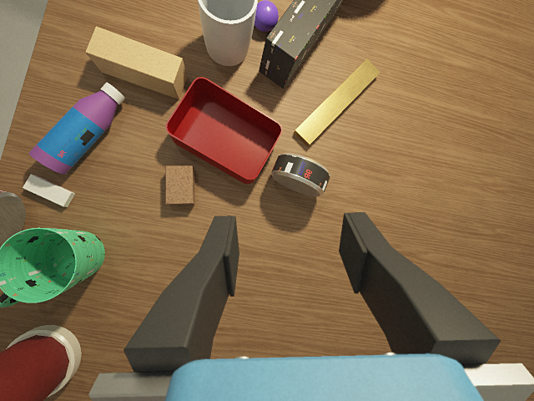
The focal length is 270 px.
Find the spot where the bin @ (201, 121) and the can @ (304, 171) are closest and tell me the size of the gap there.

12 millimetres.

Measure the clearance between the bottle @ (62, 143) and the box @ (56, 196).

20 millimetres.

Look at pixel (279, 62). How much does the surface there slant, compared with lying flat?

90 deg.

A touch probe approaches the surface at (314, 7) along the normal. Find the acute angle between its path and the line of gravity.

0 deg.

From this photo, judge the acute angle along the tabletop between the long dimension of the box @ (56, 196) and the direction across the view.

26 deg.

